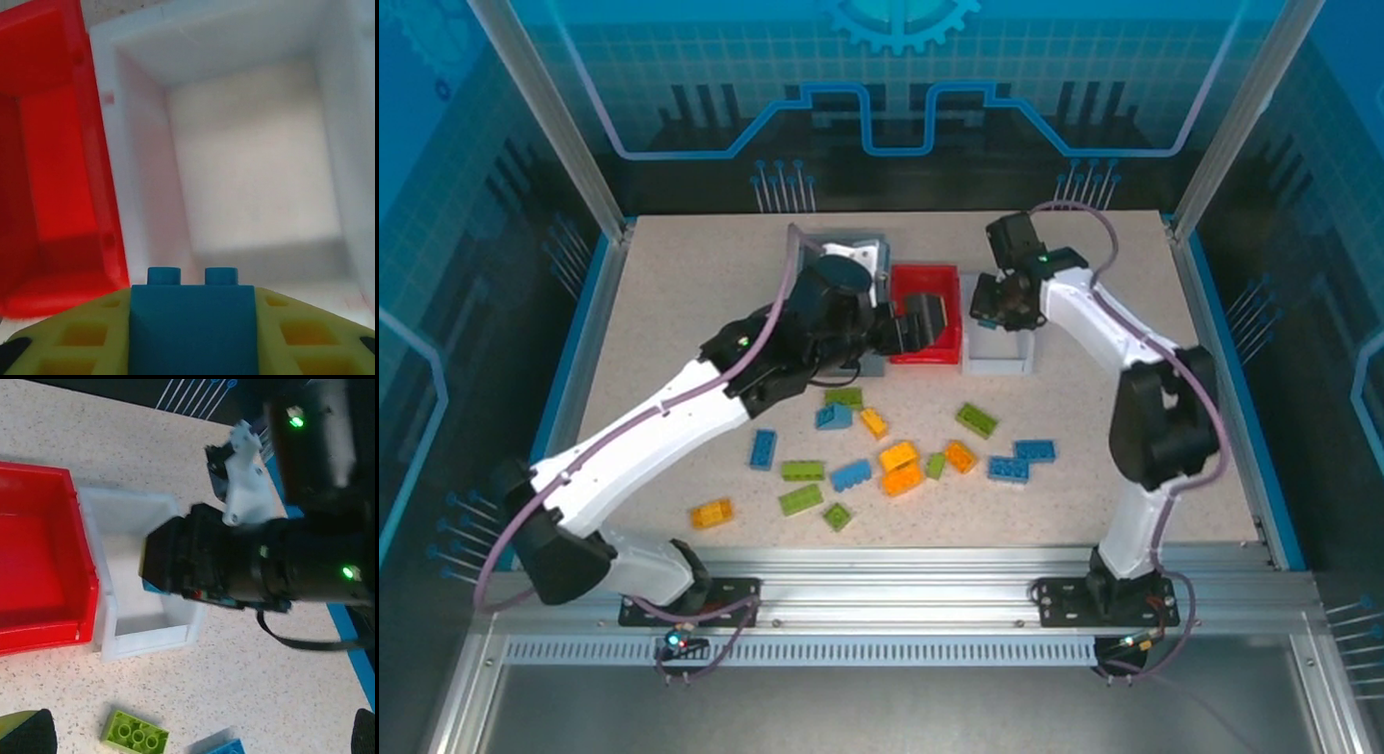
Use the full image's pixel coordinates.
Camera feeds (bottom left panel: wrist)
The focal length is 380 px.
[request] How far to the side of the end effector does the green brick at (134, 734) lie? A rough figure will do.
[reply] 7 centimeters to the left
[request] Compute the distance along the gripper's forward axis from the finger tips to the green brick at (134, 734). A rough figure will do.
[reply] 21 centimeters
